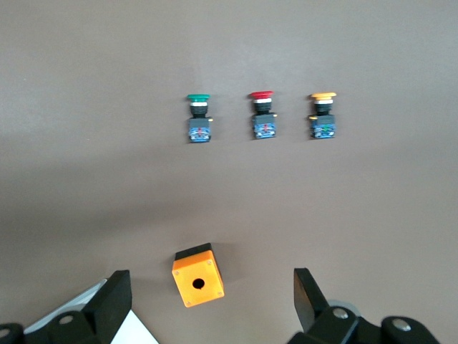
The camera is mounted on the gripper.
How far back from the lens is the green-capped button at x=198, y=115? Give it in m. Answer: 0.458
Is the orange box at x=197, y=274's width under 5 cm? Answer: nope
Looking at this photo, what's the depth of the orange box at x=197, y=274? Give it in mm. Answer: 472
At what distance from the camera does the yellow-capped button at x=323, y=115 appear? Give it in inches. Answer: 18.8
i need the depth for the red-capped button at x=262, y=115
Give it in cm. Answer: 46.1
